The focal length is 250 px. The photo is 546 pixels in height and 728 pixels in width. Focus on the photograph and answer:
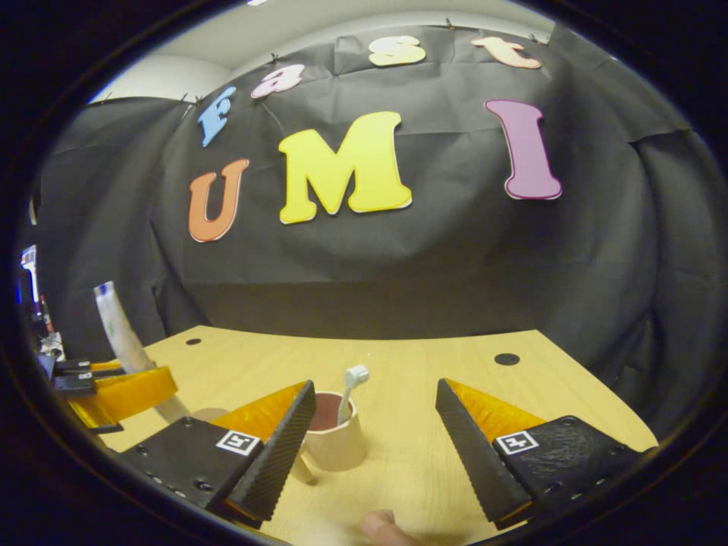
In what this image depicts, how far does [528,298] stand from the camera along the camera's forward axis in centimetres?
48.3

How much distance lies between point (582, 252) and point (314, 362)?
2.305 ft

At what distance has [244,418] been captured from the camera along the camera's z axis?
86mm

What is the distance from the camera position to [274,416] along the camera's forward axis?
0.09 m

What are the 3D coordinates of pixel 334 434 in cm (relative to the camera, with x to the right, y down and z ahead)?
(-2.9, 16.3, 17.1)

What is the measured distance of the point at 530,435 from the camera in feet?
0.18

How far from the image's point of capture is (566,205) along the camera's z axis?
39.6cm

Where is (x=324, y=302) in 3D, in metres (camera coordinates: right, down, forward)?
(-0.101, 0.085, 0.601)

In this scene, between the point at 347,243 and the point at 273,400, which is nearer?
the point at 273,400

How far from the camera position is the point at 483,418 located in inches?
3.27

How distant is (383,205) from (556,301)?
1.650ft

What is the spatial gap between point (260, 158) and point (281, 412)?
76.2 centimetres

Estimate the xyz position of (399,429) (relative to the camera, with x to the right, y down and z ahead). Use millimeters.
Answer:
(44, 240, 262)

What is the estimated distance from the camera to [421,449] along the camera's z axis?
21.7 cm

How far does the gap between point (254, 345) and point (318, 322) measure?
19.5 cm

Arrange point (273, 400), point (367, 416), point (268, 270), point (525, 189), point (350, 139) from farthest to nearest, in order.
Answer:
point (268, 270) → point (350, 139) → point (525, 189) → point (367, 416) → point (273, 400)

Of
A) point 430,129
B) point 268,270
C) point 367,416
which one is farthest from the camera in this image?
point 268,270

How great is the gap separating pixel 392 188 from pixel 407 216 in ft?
0.27

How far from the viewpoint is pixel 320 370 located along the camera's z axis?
0.45 meters

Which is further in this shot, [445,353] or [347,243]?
[347,243]

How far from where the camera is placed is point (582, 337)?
1.392 ft

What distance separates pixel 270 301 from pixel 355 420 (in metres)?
0.51

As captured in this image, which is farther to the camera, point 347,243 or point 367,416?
point 347,243
